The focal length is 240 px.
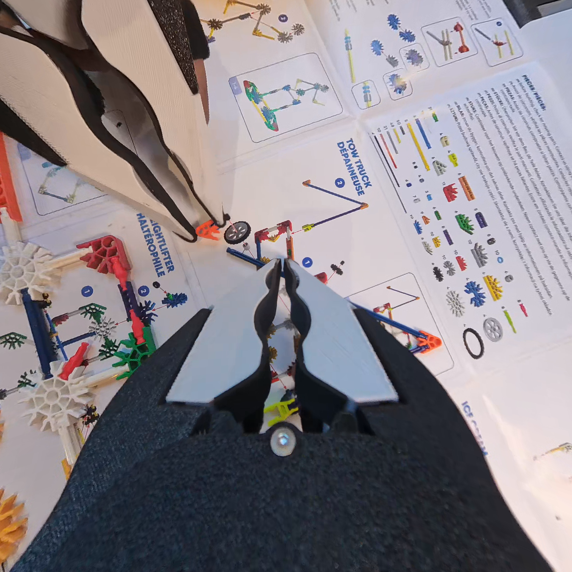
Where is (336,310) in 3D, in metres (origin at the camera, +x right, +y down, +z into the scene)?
(0.020, 0.010, 0.095)

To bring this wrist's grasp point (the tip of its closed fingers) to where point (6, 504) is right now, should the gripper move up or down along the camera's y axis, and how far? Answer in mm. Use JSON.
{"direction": "down", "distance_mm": 132}

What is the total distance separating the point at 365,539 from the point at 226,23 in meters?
0.272

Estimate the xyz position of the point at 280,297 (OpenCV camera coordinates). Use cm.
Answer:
(-0.4, 0.8, 15.5)

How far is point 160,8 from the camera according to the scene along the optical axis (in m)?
0.089

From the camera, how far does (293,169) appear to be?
0.164m

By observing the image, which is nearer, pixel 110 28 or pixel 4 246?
pixel 110 28

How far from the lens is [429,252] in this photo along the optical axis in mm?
161

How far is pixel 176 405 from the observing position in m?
0.063

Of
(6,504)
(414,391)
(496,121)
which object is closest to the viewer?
(414,391)

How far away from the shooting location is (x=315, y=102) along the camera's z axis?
16.9 cm

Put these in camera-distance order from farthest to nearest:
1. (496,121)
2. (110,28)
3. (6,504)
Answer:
1. (496,121)
2. (6,504)
3. (110,28)

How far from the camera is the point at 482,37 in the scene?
0.179 metres

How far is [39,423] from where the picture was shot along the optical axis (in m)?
0.140

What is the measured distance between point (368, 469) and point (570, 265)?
21.7 cm

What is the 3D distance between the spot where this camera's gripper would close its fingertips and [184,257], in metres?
0.065

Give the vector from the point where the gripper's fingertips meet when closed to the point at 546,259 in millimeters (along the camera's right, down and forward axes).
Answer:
(177, -3, 10)

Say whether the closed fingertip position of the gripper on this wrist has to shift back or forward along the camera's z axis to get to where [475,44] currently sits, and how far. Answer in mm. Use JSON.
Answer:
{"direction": "forward", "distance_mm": 26}

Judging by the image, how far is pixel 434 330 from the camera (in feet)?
0.509

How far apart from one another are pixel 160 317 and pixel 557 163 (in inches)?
11.53

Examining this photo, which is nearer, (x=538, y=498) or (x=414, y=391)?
(x=414, y=391)

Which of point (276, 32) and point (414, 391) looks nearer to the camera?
point (414, 391)

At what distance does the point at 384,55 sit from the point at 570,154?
0.151m

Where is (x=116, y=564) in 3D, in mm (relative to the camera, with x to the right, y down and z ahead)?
(-26, 43, 37)

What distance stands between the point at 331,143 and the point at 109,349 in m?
0.197

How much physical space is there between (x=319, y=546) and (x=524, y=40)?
31.9 cm

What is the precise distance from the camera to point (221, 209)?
144mm
